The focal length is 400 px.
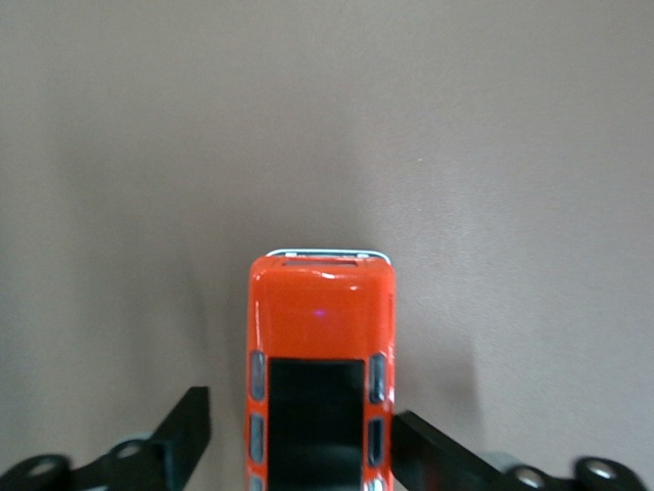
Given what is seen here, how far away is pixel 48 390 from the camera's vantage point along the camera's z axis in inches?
6.47

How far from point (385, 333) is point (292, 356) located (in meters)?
0.030

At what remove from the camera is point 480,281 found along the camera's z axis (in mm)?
154

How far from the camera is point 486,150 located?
6.06 inches

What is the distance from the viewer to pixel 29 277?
0.165 meters

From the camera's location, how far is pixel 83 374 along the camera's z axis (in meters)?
0.163

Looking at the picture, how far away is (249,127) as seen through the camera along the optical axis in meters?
0.160

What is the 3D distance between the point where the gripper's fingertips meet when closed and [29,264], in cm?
12.9

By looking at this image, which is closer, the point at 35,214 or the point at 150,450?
the point at 150,450

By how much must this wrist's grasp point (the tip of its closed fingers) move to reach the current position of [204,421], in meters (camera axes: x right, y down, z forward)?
(-0.037, 0.003, -0.015)

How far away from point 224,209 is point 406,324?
86 millimetres

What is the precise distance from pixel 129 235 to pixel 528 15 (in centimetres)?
18.2

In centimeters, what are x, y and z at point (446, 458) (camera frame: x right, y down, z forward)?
(3.1, 5.6, 10.5)

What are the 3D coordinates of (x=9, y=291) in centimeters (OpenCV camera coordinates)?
(-13.5, 1.7, 16.6)

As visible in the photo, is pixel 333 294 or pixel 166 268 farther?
pixel 166 268

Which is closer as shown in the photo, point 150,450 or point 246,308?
point 150,450

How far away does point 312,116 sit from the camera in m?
0.158

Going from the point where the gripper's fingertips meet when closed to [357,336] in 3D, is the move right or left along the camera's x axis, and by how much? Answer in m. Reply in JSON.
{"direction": "right", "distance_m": 0.019}

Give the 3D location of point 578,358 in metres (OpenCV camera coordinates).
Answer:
(0.096, 0.042, 0.151)

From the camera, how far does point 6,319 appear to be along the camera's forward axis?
166mm

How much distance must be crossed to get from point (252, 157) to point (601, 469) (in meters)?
0.149

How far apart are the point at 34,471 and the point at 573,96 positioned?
21.1cm

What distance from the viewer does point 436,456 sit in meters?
0.109

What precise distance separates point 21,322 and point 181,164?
9.5 cm
